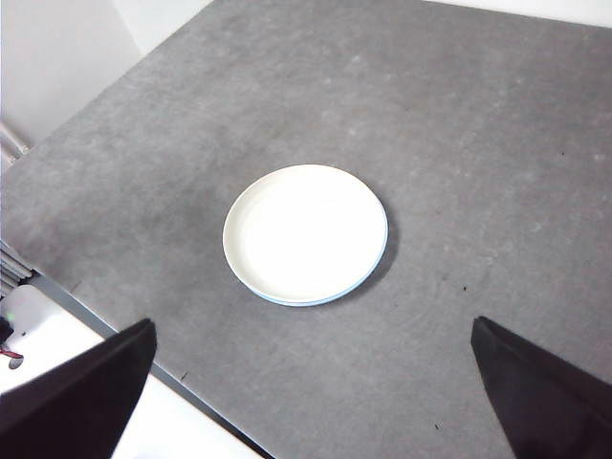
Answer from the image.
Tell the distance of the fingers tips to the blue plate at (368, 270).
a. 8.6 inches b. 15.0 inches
b
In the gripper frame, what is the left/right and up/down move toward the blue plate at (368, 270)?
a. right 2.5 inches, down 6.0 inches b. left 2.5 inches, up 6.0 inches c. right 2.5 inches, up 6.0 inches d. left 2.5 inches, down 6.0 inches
a
